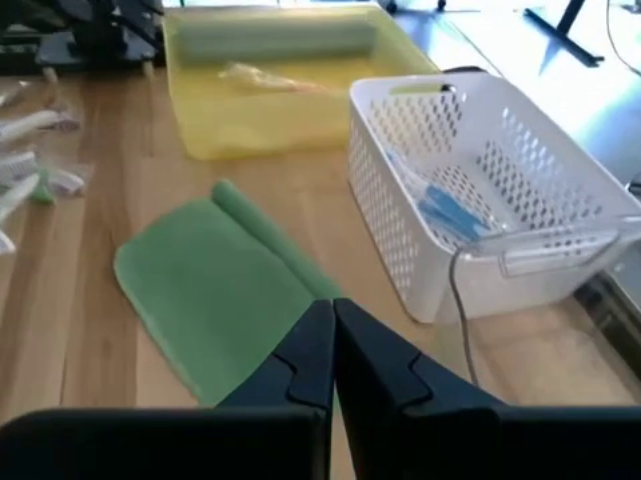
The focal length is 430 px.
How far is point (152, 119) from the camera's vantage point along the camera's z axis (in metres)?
0.433

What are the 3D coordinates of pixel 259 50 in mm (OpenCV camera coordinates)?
(-73, -226, 508)

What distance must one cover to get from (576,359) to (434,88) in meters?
0.237

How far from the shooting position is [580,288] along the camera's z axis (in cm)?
32.6

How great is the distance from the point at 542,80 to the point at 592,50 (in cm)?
58.6

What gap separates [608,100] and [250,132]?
254.5cm

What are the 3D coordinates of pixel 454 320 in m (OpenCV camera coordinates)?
(0.092, 0.056, 0.304)

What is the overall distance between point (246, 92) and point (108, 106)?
146 millimetres

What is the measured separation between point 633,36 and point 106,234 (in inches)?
142.96

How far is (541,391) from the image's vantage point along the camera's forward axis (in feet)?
0.916

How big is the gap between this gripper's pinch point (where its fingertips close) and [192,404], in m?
0.179

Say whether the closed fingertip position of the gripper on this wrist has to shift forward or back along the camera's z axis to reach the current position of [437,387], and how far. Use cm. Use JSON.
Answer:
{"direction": "back", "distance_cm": 4.6}

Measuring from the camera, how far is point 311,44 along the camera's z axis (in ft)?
1.711

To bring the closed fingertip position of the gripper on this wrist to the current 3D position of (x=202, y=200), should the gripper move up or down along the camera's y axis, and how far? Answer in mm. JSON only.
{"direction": "up", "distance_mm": 51}

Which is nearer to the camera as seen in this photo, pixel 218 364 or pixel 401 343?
pixel 401 343

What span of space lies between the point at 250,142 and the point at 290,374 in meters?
0.349

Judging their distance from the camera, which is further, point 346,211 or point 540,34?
point 540,34

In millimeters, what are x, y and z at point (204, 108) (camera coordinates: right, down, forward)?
(-97, -110, 355)

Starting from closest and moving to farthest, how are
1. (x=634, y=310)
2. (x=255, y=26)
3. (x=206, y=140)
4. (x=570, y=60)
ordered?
1. (x=634, y=310)
2. (x=206, y=140)
3. (x=255, y=26)
4. (x=570, y=60)

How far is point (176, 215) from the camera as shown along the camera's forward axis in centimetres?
33.9

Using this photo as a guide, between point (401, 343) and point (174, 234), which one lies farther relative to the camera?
point (174, 234)

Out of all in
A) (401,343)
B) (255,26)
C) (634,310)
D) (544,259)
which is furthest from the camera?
(255,26)

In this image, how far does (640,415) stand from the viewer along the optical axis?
1.42 inches

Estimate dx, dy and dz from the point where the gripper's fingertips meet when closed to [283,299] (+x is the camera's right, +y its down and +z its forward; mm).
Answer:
(-30, 22, 181)

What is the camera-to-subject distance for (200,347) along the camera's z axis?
0.271 m

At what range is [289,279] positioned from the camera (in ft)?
0.979

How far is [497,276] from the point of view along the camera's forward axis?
25.0cm
